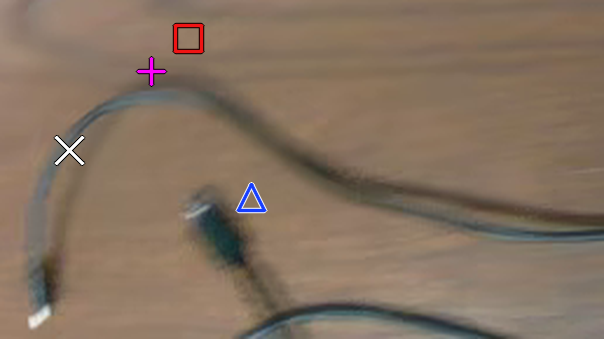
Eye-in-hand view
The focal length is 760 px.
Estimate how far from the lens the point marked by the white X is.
About 44 centimetres.
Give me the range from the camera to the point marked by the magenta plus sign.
About 42 centimetres.
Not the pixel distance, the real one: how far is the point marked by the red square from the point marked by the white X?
About 9 centimetres.
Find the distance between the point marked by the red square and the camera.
About 41 centimetres.
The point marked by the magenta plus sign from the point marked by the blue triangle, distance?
About 9 centimetres.
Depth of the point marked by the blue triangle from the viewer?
About 38 centimetres.
